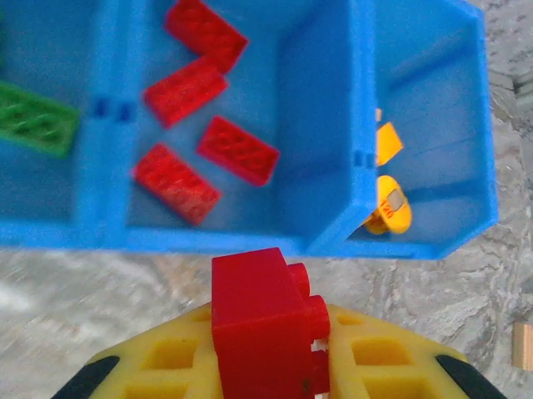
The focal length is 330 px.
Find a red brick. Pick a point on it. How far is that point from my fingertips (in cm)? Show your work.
Where the fingertips would meet: pixel (275, 322), depth: about 9.3 cm
Red brick: pixel (265, 321), depth: about 6.4 cm
Forward = object depth - fingertip depth = 6.4 - 9.3 = -2.9 cm
Right of the fingertips: about -0.2 cm
Down from the fingertips: about -1.1 cm
Total distance = sqrt(forward^2 + right^2 + down^2) = sqrt((-2.9)^2 + (-0.2)^2 + (-1.1)^2) = 3.1 cm
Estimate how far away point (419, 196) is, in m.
0.335
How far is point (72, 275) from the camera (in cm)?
23.0
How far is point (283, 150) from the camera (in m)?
0.295
